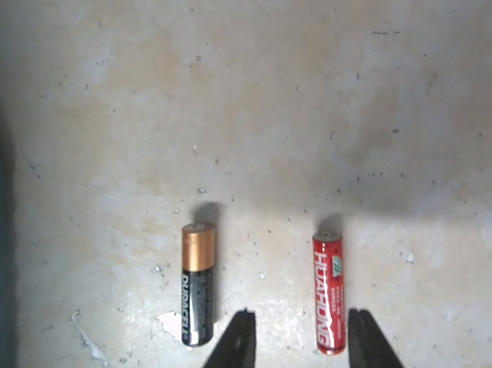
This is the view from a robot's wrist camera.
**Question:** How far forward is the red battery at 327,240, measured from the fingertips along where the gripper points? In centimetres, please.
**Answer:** 4.5

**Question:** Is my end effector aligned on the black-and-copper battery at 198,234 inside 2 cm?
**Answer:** Nope

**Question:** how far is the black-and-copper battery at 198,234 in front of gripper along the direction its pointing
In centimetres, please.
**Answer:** 4.3

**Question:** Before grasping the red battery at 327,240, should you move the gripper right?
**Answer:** Yep

